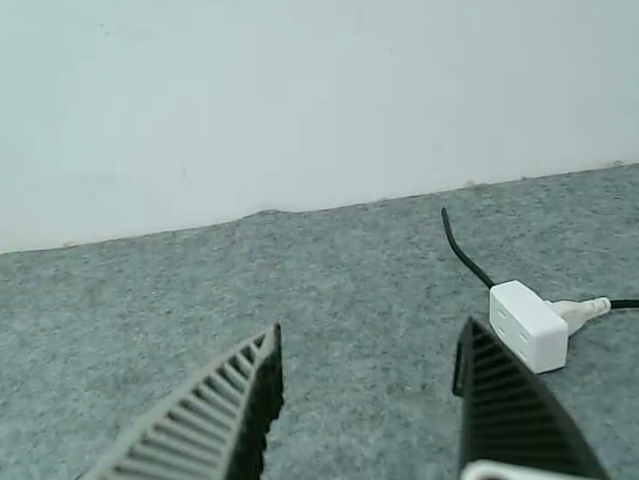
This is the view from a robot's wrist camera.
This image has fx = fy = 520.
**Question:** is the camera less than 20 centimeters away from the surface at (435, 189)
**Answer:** No.

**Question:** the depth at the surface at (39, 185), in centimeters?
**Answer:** 46.1

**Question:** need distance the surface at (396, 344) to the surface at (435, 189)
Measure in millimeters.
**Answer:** 188

